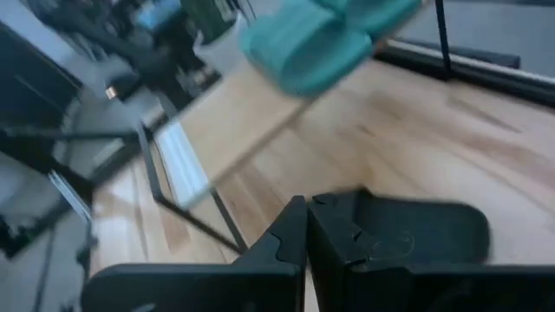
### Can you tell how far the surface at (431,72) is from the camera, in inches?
17.6

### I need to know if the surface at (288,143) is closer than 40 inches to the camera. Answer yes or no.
yes

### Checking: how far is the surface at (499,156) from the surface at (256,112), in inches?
11.7

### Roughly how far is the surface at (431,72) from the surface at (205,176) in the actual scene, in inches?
15.1

